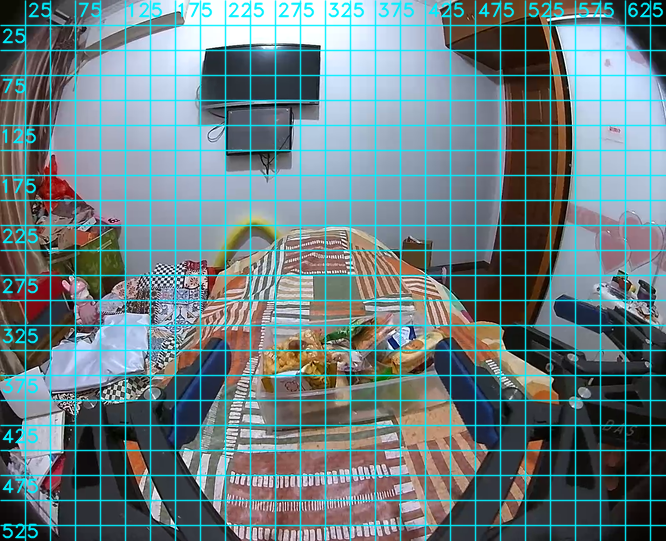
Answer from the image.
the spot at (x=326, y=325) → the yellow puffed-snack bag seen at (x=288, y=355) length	0.127 m
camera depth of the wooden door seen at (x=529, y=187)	1.586 m
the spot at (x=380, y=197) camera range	1.743 m
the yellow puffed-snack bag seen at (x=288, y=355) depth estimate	0.284 m
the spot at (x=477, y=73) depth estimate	1.509 m
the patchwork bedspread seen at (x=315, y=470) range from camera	0.213 m
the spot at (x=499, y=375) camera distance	0.328 m
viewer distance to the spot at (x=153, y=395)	0.062 m
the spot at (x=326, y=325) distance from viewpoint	0.403 m
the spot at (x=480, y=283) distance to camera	2.038 m
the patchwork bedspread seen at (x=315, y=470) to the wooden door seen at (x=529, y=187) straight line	2.319 m
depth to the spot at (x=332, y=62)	1.274 m
